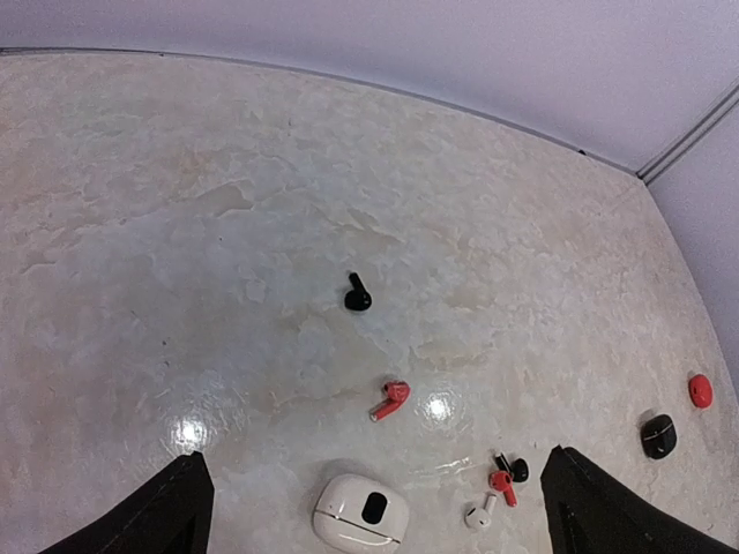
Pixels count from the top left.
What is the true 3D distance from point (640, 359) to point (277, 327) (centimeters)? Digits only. 40.8
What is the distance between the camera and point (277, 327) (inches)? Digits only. 10.2
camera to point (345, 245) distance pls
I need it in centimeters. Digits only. 31.4
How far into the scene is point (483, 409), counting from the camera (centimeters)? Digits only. 28.8
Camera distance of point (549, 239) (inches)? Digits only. 16.9
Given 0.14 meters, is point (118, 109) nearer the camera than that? No
